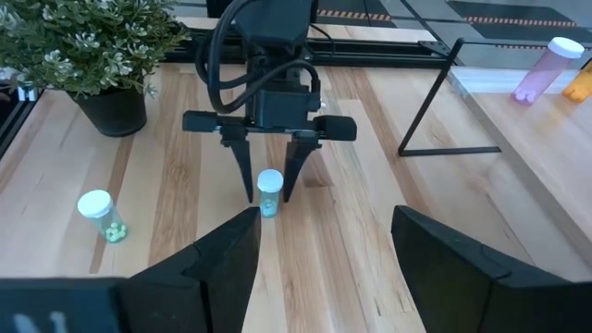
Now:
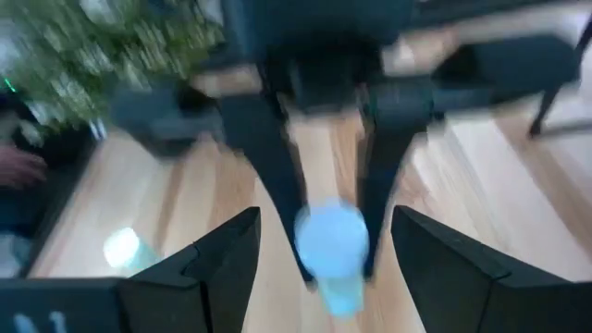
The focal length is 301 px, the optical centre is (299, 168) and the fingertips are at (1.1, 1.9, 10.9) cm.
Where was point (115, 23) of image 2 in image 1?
[108, 15]
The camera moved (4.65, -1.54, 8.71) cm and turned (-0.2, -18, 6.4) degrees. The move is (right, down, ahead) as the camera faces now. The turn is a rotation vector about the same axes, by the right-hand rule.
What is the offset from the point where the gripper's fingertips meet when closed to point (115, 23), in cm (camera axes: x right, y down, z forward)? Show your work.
In image 1: (108, 15)
Lens distortion: small
Corrected for the turn = (108, 15) rotated by (0.2, 18, -6.4) degrees = (208, 49)
Shift in x = 208 − 115 = 93 px
Pixels from centre = 208 − 299 = -91 px
Depth = (focal length × move right − pixels from centre × move ahead) / shift = (301 × 4.65 − (-91) × 8.71) / 93 = (1399.65 − (-792.61)) / 93 = 2192.26 / 93 = 23.6 cm
Right of the camera ≈ -14.8 cm
Down from the camera ≈ -11.5 cm
From the fingertips = (right, down, depth) − fingertips = (-14.8, -11.5, 23.6) − (1.1, 1.9, 10.9) = (-15.9, -13.4, 12.7) cm
If I closed now, would that point be between the fingertips? no
